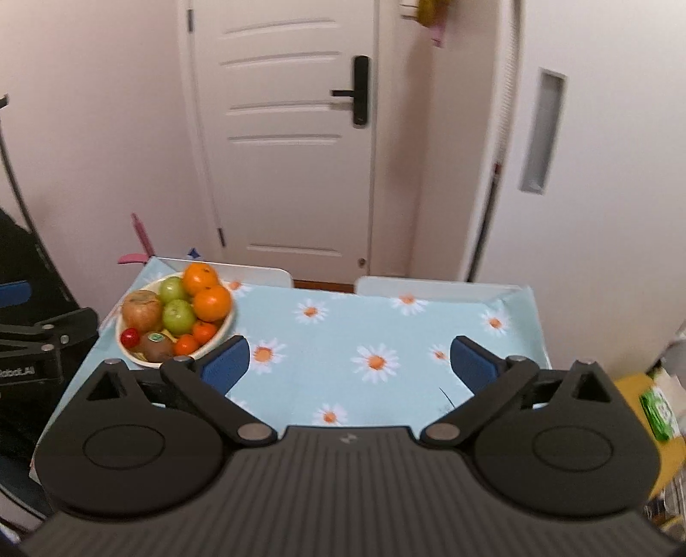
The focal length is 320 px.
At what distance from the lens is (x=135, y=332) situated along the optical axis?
0.374 metres

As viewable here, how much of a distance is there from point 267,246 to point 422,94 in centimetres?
101.5

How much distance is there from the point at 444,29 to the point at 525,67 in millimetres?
359

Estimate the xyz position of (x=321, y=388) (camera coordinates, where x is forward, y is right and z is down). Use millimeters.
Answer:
(375, -32, 155)

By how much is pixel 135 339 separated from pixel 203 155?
116.5cm

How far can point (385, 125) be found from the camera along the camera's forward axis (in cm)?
114.7

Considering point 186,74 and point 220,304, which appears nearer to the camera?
point 220,304

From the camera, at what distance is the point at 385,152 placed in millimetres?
1216

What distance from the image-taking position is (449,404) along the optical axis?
351 millimetres

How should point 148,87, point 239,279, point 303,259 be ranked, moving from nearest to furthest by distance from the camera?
1. point 239,279
2. point 148,87
3. point 303,259

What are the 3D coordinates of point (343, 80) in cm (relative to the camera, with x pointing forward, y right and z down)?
(106.0, -1.4, -68.2)

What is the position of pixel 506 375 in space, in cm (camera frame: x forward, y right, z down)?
(7.7, 4.4, 3.1)

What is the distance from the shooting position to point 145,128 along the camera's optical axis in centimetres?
94.6

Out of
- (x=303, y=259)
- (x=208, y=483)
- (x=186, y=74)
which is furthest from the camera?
(x=303, y=259)

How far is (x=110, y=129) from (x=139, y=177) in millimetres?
238

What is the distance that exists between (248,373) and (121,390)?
34.5cm

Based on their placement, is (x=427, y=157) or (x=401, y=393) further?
(x=427, y=157)

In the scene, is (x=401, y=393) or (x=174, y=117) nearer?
(x=401, y=393)

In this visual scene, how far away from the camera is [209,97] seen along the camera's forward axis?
1.135 metres

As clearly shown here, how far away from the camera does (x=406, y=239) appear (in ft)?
4.761

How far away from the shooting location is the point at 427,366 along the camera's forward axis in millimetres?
399

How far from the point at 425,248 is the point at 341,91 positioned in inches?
25.56

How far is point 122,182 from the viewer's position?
0.882 m
